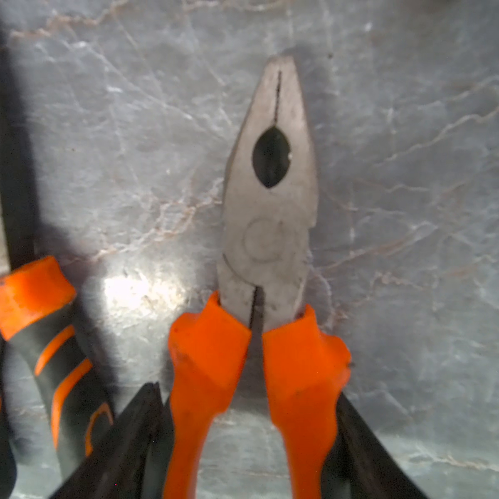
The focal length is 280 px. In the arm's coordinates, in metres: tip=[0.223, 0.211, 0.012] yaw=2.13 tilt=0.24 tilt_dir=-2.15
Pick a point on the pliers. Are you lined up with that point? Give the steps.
Pliers: at (1, 297)
Spot straight below the gripper: (238, 392)
Offset right in the image ≈ -0.065 m
Offset up in the image ≈ 0.039 m
Image right, in the arm's axes = (cos(yaw), sin(yaw)) = (cos(2.13), sin(2.13)) = (-0.531, 0.848)
Image up, in the arm's axes = (-sin(yaw), cos(yaw)) = (-0.848, -0.531)
Move = offset right · image right + offset up · image up = -0.065 · (-0.531, 0.848) + 0.039 · (-0.848, -0.531) = (0.001, -0.076) m
Target = tip + move = (0.223, 0.211) + (0.001, -0.076) = (0.224, 0.135) m
Length of the move = √(0.001² + (-0.076)²) = 0.076 m
Lined up (within 0.02 m)? 0.076 ≥ 0.02, so no
